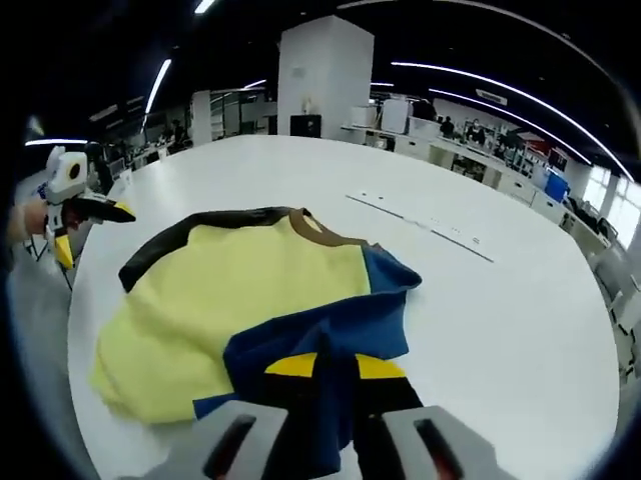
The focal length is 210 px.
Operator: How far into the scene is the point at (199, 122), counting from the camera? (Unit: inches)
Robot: ~151.3 inches
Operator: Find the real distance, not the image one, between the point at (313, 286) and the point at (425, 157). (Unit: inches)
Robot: ~80.5 inches
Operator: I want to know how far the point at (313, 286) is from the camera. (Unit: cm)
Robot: ~19.6 centimetres
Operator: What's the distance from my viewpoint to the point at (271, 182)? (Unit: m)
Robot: ~0.451 metres
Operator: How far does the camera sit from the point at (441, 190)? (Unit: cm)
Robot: ~49.1 centimetres
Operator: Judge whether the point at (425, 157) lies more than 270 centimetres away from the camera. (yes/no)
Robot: No
